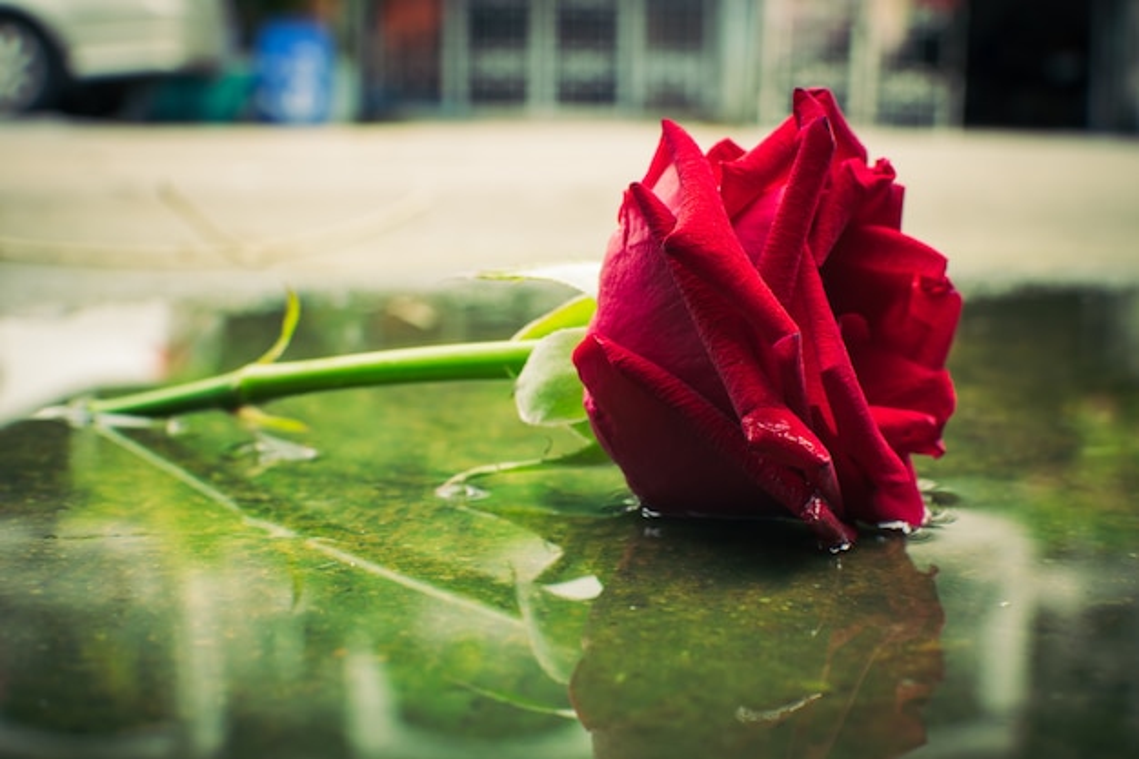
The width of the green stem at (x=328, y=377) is 0.6 centimetres.
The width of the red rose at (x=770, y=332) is 7.2 centimetres.
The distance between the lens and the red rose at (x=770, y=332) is 29.5 centimetres.
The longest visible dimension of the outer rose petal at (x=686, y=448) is 5.2 centimetres.
